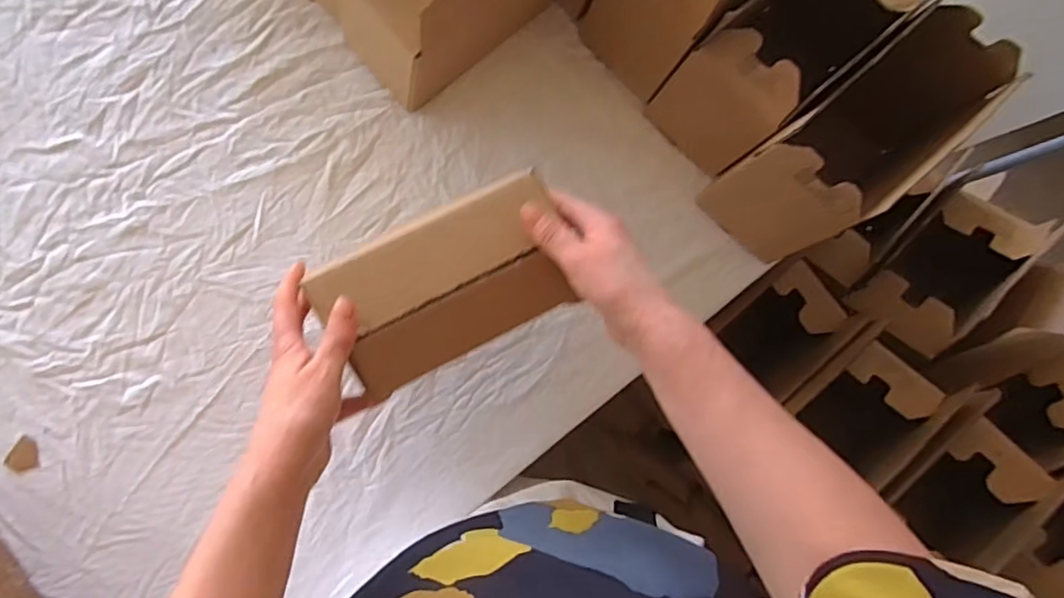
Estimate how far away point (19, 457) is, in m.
0.60
